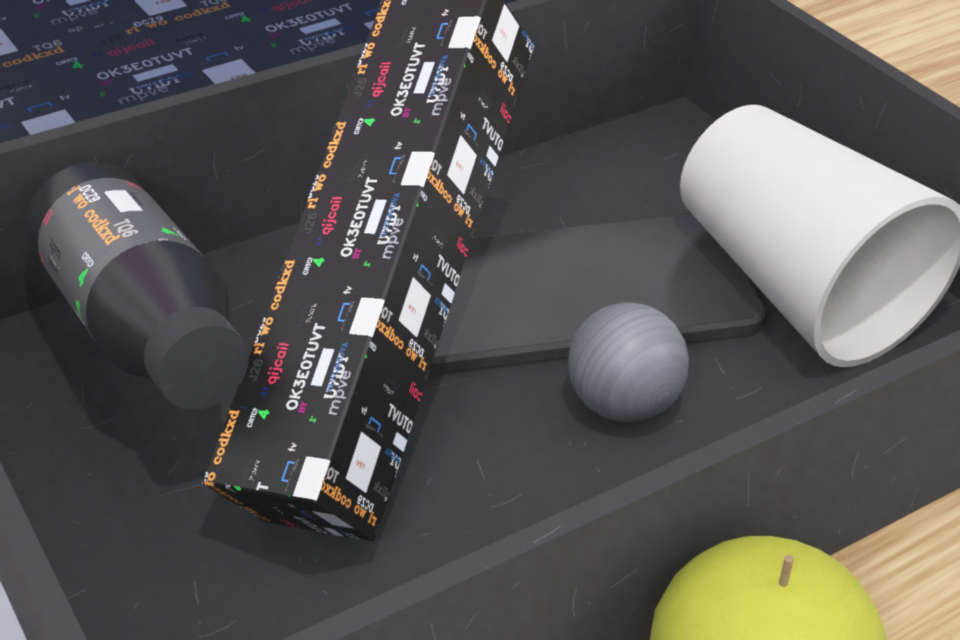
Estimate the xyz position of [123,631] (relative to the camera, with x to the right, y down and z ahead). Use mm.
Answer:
(-110, 96, 438)

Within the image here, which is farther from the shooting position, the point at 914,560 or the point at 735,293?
the point at 735,293

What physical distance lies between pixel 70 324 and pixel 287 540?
144 millimetres

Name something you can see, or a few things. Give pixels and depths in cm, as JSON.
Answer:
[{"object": "phone", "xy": [583, 275], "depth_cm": 56.6}, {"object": "cup", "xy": [815, 225], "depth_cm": 50.5}]

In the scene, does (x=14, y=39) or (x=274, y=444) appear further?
(x=14, y=39)

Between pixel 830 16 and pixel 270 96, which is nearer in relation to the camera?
pixel 270 96

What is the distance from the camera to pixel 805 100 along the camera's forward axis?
0.612 metres

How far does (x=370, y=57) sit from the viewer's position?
49.8cm

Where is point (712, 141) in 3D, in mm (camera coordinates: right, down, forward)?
(91, -70, 554)

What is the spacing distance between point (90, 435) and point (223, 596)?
91 millimetres

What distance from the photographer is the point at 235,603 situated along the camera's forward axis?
0.448 metres

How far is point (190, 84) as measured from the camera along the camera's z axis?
240.0cm

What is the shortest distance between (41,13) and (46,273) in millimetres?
2194

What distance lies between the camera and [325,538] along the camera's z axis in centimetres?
46.9

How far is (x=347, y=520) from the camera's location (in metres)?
0.438

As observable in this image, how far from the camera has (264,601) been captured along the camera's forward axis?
448 mm

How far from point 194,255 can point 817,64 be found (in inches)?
11.15

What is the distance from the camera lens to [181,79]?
7.914 ft
